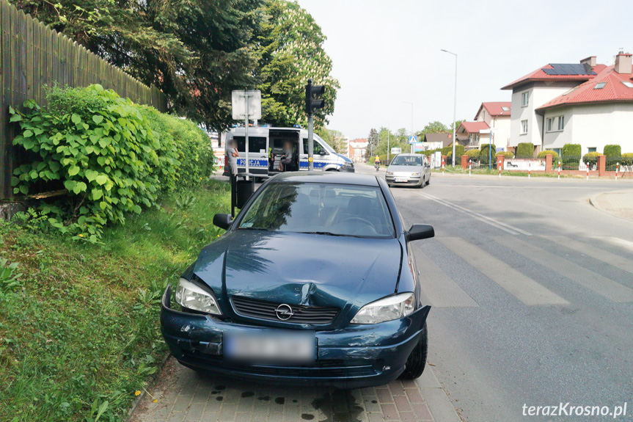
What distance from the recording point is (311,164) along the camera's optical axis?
14031mm

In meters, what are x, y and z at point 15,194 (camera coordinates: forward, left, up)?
(5.52, 3.28, 0.18)

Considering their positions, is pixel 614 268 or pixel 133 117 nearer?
pixel 133 117

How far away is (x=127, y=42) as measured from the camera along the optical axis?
1246 cm

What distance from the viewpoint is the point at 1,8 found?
535 centimetres

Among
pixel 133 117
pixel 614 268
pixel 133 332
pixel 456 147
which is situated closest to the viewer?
pixel 133 332

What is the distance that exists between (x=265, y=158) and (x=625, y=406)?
20330mm

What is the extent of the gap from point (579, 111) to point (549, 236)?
39.8 metres

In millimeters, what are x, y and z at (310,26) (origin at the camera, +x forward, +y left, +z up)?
(47406, 549, 17239)

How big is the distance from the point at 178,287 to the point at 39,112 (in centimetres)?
341

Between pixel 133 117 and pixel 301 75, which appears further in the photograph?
pixel 301 75

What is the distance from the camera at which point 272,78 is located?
112 feet

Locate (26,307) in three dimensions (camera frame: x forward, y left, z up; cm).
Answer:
(386, 221, -73)

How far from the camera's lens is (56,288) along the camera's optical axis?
14.2 ft

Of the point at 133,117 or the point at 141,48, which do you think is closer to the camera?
the point at 133,117

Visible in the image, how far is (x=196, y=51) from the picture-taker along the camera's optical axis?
1440 centimetres

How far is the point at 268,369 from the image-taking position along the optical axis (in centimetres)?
310

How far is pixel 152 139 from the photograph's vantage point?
610 cm

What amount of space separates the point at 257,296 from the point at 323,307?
420mm

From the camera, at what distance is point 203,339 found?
3.16 meters

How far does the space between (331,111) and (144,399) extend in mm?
43439

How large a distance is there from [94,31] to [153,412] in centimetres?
1048

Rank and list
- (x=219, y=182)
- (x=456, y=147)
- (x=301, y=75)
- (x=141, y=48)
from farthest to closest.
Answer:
(x=456, y=147)
(x=301, y=75)
(x=219, y=182)
(x=141, y=48)
